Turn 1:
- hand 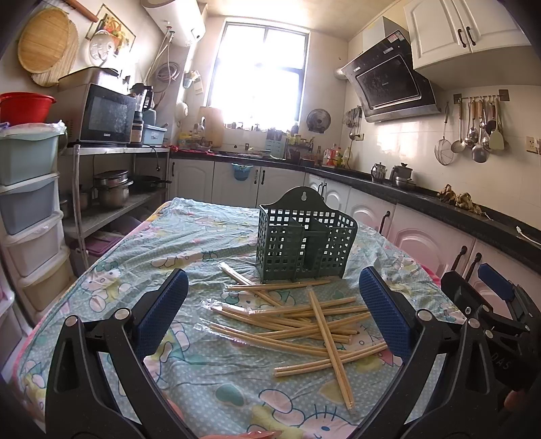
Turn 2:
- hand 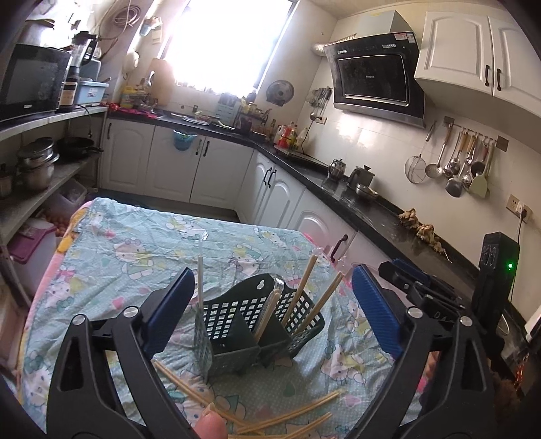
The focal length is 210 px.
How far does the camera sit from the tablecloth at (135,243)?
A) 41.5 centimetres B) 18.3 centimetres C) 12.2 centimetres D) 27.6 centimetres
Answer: A
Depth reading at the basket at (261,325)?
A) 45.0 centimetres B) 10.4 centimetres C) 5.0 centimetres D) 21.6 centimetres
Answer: D
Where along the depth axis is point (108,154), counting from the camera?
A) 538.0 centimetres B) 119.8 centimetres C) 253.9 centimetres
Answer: B
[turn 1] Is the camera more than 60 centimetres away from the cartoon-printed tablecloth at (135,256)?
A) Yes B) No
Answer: B
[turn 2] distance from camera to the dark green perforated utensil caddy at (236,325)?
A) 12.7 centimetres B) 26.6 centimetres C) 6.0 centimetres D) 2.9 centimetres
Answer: B
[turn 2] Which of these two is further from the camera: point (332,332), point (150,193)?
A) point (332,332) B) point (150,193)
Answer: B
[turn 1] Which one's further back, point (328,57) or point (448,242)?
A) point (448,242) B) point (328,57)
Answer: B
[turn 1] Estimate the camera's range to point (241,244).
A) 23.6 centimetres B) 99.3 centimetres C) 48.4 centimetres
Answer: C
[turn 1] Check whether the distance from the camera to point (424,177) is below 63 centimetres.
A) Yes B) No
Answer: B
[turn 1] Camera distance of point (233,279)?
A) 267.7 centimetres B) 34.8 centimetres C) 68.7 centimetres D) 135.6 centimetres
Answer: B
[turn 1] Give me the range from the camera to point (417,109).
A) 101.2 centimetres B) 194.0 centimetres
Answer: A
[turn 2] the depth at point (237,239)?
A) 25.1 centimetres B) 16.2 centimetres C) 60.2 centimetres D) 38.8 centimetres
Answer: C
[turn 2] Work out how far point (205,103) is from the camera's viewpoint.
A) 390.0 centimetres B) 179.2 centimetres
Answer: B
